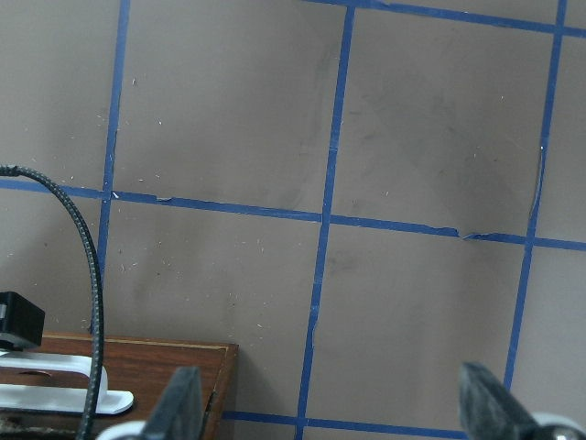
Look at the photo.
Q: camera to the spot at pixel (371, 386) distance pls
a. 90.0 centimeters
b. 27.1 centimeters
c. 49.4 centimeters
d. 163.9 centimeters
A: c.
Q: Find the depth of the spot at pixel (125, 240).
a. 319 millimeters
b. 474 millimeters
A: b.
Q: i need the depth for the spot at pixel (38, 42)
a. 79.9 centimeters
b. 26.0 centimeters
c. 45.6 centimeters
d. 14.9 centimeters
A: c.
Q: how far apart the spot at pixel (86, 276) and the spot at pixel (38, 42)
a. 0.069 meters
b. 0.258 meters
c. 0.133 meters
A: b.
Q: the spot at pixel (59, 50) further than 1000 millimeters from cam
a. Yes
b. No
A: b.
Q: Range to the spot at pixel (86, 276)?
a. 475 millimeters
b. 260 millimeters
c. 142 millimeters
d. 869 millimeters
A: a.
